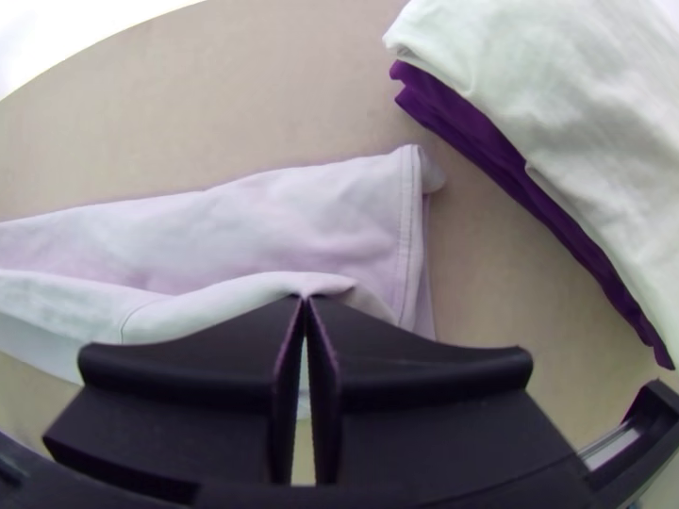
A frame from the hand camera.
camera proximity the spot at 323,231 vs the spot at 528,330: spot at 323,231
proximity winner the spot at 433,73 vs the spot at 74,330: spot at 433,73
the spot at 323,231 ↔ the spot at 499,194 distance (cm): 12.7
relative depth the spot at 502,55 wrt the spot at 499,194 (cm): -8.8
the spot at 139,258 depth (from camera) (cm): 20.2
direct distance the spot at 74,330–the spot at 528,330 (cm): 35.7
